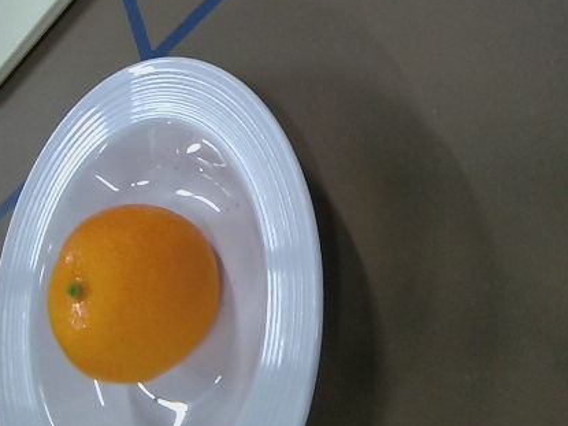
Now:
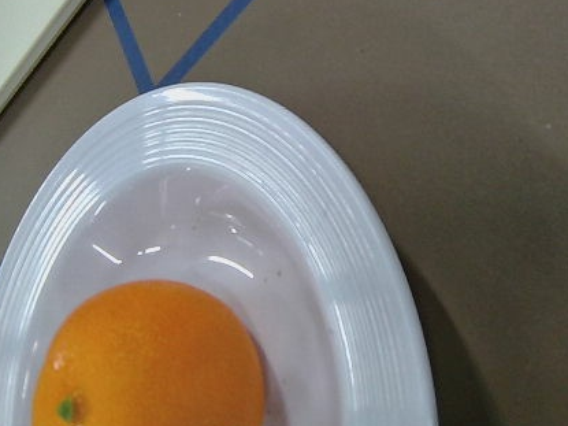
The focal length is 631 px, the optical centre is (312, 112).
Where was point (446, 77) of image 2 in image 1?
[370, 67]
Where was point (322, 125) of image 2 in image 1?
[278, 95]
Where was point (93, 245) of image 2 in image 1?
[97, 176]
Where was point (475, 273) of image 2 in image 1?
[373, 213]
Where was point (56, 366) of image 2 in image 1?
[67, 260]
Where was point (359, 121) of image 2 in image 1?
[305, 94]
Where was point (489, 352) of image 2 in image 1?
[376, 269]
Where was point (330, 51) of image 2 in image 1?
[289, 36]
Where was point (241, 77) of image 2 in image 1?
[221, 50]
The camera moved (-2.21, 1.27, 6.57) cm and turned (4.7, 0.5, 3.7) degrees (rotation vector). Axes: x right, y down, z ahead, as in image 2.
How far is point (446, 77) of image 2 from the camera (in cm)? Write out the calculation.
Match in image 1: (370, 67)
Lens distortion: small
Corrected for the turn = (370, 67) rotated by (-4.7, -0.5, -3.7) degrees = (363, 115)
Shift in x = 363 - 446 = -83 px
Pixels from centre = 363 - 312 = 51 px
Depth = (focal length × move right - pixels from centre × move ahead) / shift = (631 × (-2.21) - 51 × 6.57) / (-83) = (-1394.51 - 335.07) / (-83) = -1729.58 / (-83) = 20.8 cm
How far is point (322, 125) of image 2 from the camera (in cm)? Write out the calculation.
Match in image 1: (278, 95)
Lens distortion: small
Corrected for the turn = (278, 95) rotated by (-4.7, -0.5, -3.7) degrees = (273, 149)
Shift in x = 273 - 322 = -49 px
Pixels from centre = 273 - 312 = -39 px
Depth = (focal length × move right - pixels from centre × move ahead) / shift = (631 × (-2.21) - (-39) × 6.57) / (-49) = (-1394.51 - (-256.23)) / (-49) = -1138.28 / (-49) = 23.2 cm
